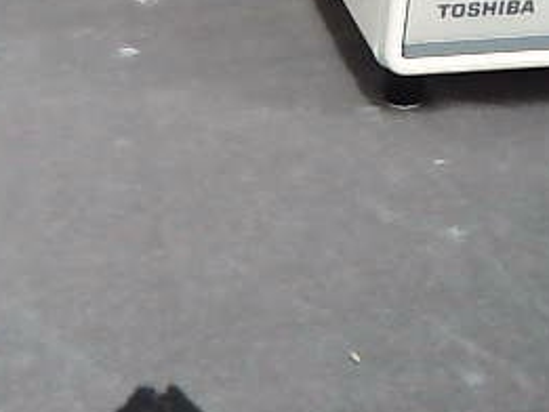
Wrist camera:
(1) Between pixel column 478, row 238 and pixel column 156, row 5, which is nearer the lens?
Solution: pixel column 478, row 238
(2) 1000 millimeters — is pixel column 62, row 70 closer than that to the camera?
Solution: yes
(3) Estimate the extra distance from the camera to pixel column 442, row 101 compared with pixel column 163, row 198.
Solution: 75 millimeters
(4) For this image, determine the depth of pixel column 207, row 173.
Solution: 402 millimeters
(5) What depth would a depth sensor at the camera report for pixel column 278, row 175?
Solution: 402 millimeters
